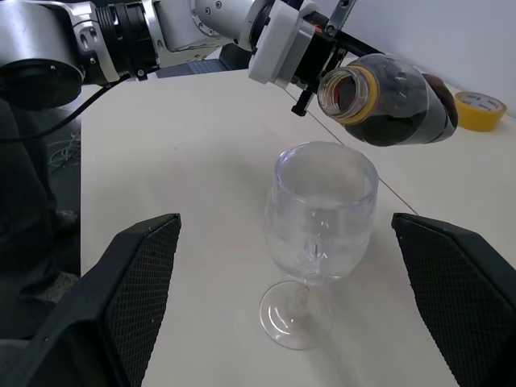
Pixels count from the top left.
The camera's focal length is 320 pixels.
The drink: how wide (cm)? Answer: 5.1 cm
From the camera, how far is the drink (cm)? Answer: 18.4 cm
